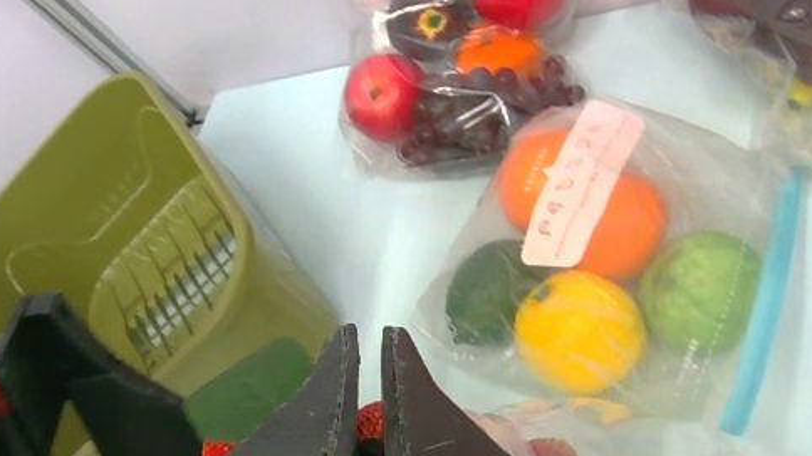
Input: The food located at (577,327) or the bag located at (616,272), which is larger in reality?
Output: bag
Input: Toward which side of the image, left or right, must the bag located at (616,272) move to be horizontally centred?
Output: left
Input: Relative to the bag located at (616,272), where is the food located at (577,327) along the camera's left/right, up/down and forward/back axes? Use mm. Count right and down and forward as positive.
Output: -24, 32, -5
